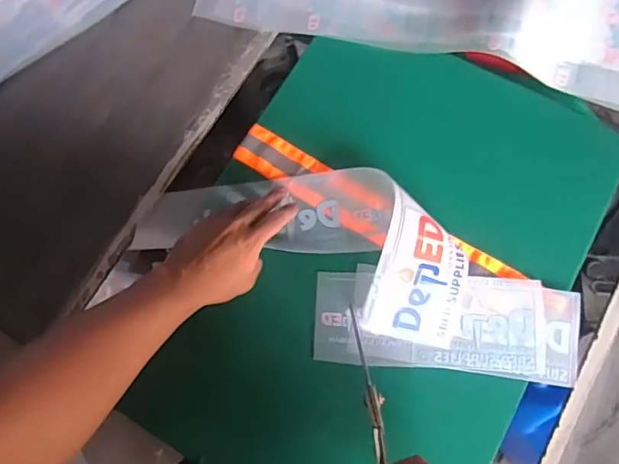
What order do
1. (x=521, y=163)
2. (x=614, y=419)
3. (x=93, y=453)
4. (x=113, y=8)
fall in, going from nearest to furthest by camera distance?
(x=614, y=419) → (x=521, y=163) → (x=113, y=8) → (x=93, y=453)

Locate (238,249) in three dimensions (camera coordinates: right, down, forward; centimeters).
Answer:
(-7.0, 1.8, 48.3)

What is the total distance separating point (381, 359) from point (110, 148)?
15.60 inches

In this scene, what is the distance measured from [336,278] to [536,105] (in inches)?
12.83

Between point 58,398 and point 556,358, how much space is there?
0.472m

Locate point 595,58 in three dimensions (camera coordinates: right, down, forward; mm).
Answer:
(348, -211, 597)

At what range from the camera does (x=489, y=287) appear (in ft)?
1.755

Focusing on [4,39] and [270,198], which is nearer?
[270,198]

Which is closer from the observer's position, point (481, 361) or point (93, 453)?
point (481, 361)

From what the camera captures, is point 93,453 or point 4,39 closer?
point 4,39

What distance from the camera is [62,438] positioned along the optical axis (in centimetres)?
32.8

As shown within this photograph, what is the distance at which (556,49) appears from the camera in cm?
59.2

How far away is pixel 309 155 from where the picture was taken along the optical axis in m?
0.590

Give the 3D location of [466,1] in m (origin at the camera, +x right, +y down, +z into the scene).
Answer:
(0.196, -0.288, 0.613)

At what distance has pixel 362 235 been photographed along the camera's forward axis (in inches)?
22.08

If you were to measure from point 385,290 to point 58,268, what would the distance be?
369 mm

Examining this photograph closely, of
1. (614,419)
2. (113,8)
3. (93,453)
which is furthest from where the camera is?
(93,453)

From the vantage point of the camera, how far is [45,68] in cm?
63.1

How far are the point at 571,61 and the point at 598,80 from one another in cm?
4.0

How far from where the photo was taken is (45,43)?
64.0 cm

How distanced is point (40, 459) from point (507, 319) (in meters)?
0.444

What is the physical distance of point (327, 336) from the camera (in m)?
0.532

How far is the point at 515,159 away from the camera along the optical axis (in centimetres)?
59.5
